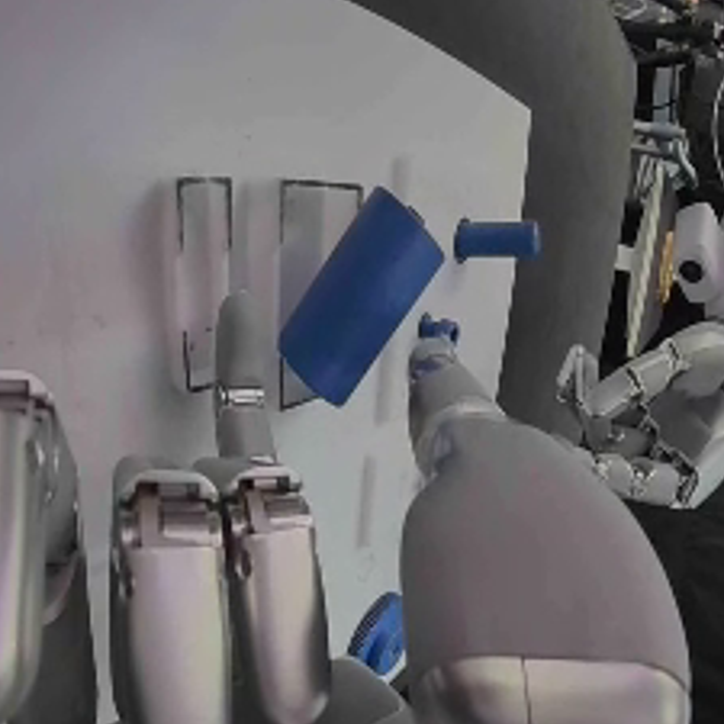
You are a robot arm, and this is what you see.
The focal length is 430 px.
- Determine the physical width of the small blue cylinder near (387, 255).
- around 2.9 cm
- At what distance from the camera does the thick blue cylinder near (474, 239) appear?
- around 21.9 cm
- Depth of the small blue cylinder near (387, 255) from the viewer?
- around 13.4 cm
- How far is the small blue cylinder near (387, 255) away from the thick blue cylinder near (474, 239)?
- around 11.0 cm
